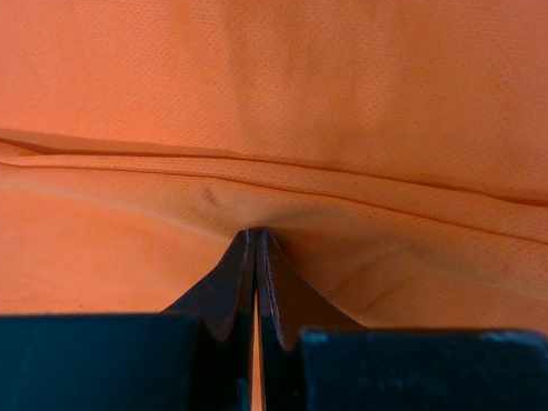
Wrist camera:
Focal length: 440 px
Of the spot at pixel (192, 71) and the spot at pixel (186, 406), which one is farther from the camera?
I'd go with the spot at pixel (192, 71).

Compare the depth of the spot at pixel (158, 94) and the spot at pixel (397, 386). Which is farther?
Looks like the spot at pixel (158, 94).

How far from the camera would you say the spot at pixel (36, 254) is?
Roughly 189 mm from the viewpoint.

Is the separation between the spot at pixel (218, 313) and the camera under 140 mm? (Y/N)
Y

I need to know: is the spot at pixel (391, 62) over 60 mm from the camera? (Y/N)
Y

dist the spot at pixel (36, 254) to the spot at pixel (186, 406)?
182 mm

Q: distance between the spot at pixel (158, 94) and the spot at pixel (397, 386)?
Straight line: 123 mm.

